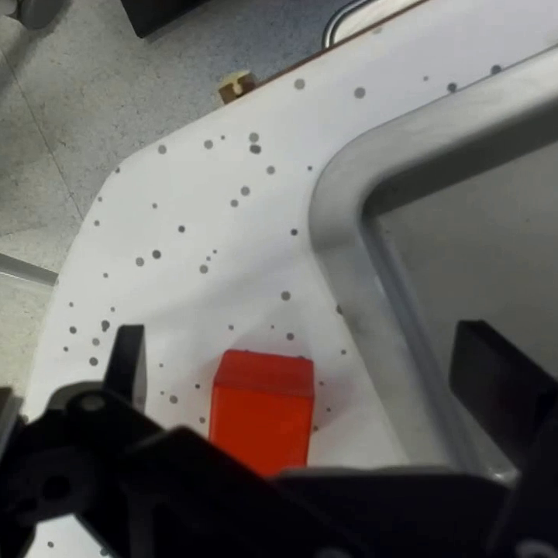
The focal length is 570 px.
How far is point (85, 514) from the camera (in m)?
0.114
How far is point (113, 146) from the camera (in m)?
0.735
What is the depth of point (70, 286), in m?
0.193
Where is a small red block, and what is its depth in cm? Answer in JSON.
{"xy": [260, 421], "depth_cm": 15.5}
